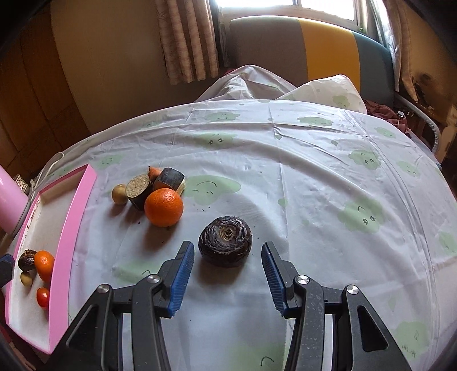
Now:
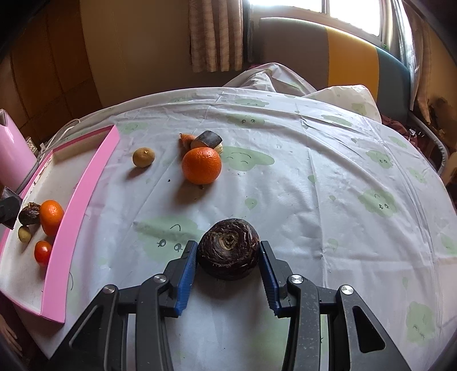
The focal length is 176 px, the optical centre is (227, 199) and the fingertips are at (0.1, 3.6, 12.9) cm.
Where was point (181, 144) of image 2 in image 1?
[150, 179]
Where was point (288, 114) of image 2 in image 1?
[260, 125]
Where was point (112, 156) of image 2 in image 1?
[91, 196]
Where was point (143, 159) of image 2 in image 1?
[120, 196]
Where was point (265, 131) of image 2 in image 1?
[233, 150]
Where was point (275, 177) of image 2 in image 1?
[241, 206]
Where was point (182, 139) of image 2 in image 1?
[150, 174]
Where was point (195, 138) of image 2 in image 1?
[159, 174]
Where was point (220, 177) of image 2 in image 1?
[185, 215]
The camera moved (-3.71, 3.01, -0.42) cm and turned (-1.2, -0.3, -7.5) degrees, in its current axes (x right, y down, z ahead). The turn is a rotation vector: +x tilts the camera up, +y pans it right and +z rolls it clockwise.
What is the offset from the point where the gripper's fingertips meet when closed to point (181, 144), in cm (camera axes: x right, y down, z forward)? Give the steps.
Match in image 1: (150, 179)
Lens distortion: too large to triangulate
Depth by eye ≈ 23.1 cm
Right of the camera ≈ -6.3 cm
Down from the camera ≈ -7.6 cm
Offset = (right, down, depth) − fingertips = (-6.3, -7.6, 23.1) − (0.1, 3.6, 12.9) = (-6.4, -11.2, 10.2) cm
Between the fingers? no
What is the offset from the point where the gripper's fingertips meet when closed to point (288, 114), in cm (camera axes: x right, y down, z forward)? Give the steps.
Match in image 1: (260, 125)
Lens distortion: too large to triangulate
Depth by eye ≈ 28.0 cm
Right of the camera ≈ 11.3 cm
Down from the camera ≈ -15.4 cm
Offset = (right, down, depth) − fingertips = (11.3, -15.4, 28.0) − (0.1, 3.6, 12.9) = (11.2, -19.0, 15.1) cm
Between the fingers? no
